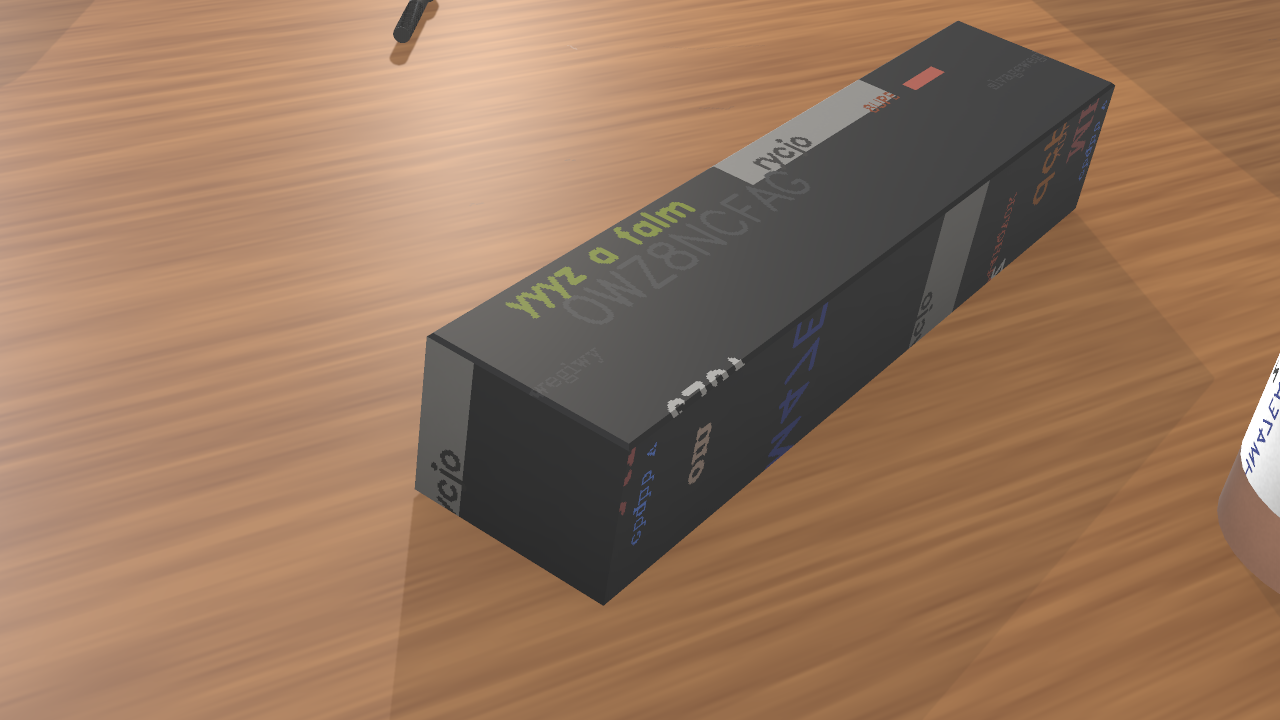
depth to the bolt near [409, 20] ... 19.2 inches
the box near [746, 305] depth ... 13.3 inches
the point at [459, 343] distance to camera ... 12.4 inches
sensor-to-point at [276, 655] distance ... 11.8 inches
